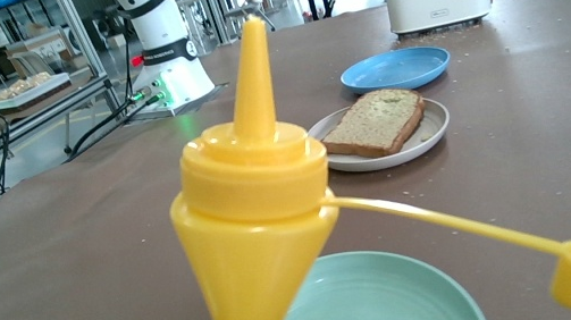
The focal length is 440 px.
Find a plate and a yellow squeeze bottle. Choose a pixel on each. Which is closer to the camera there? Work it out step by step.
Plate: at (389, 310), depth ≈ 34.4 cm
Yellow squeeze bottle: at (253, 221), depth ≈ 10.0 cm
Comparison: 10.0 < 34.4
Closer to the camera: yellow squeeze bottle
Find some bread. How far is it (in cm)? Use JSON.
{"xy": [384, 117], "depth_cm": 61.6}
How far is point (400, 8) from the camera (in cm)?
103.3
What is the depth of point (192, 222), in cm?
10.2
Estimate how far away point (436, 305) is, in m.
0.328
